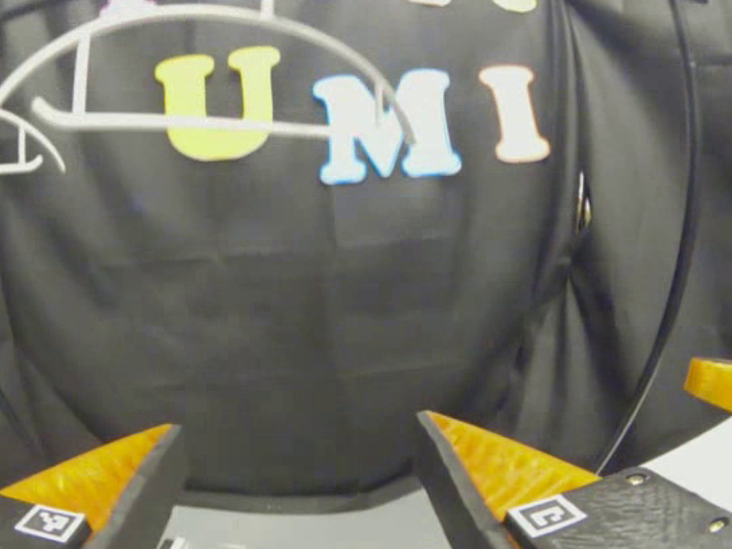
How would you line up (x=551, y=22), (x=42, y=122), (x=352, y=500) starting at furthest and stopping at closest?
(x=352, y=500), (x=551, y=22), (x=42, y=122)

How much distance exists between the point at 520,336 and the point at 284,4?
127.1cm

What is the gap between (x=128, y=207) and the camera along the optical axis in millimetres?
917

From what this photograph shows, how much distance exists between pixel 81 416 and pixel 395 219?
3.569 feet

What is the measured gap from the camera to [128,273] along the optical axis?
94.7cm

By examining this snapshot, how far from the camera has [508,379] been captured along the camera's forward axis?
1305 mm

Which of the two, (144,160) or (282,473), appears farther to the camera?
(282,473)

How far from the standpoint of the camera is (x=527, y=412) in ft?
4.047

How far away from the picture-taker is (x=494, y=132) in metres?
1.072

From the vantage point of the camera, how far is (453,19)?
0.970 metres

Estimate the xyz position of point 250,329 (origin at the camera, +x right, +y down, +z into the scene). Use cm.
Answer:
(-28.1, 16.1, 103.0)

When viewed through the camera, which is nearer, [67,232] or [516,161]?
[67,232]

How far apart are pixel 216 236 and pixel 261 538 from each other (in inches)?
41.08

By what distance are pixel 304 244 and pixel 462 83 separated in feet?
2.117

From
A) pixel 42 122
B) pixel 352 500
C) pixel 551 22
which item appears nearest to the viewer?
pixel 42 122

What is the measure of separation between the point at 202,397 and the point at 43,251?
60.4 cm

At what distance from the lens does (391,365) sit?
110.8 centimetres

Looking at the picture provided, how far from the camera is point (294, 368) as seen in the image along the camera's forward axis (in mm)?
1065

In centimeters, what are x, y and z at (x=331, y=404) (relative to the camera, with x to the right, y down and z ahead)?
(-8.1, 40.0, 110.6)

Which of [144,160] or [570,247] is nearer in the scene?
[144,160]

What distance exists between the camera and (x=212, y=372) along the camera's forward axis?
40.49 inches

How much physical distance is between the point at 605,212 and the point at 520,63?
538mm

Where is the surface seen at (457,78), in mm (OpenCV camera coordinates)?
(266, -578, 1019)
